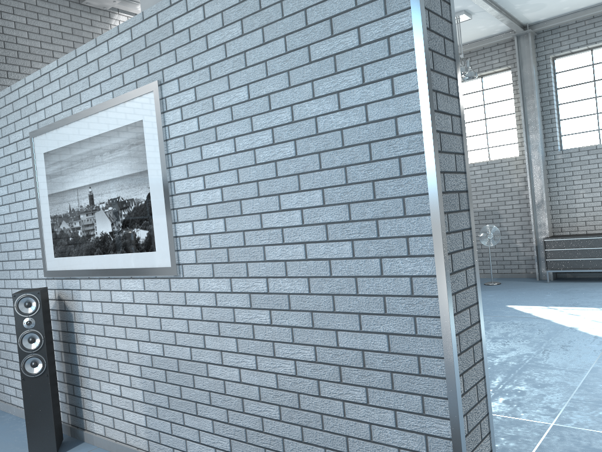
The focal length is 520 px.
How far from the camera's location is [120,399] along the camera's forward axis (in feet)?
10.4

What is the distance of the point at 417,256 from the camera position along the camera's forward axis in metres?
1.86

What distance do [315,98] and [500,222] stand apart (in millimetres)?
7554

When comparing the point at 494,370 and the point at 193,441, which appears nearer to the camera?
the point at 193,441

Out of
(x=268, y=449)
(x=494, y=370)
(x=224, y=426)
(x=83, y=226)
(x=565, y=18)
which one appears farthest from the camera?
(x=565, y=18)

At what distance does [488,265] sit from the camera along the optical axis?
355 inches

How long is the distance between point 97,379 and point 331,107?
2.39 meters

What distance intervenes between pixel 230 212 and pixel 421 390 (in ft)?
3.79

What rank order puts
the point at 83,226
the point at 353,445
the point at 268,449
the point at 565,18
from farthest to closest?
the point at 565,18 → the point at 83,226 → the point at 268,449 → the point at 353,445

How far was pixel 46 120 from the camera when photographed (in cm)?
349

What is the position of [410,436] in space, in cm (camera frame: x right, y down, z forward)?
(40, 78, 193)

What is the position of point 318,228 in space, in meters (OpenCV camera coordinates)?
(0.07, 0.01, 2.12)

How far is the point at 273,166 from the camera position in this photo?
225 cm

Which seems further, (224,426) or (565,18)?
(565,18)

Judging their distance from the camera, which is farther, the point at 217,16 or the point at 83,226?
the point at 83,226

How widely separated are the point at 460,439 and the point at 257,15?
1.86 metres

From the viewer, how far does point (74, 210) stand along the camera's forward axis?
3.31 meters

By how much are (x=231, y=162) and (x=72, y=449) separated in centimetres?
228

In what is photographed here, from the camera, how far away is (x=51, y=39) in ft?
17.7

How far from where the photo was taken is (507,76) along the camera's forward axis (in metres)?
8.79

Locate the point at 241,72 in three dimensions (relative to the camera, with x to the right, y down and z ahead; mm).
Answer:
(-267, -686, 2334)

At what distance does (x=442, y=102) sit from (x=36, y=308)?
272 centimetres

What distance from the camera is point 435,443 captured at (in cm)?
186
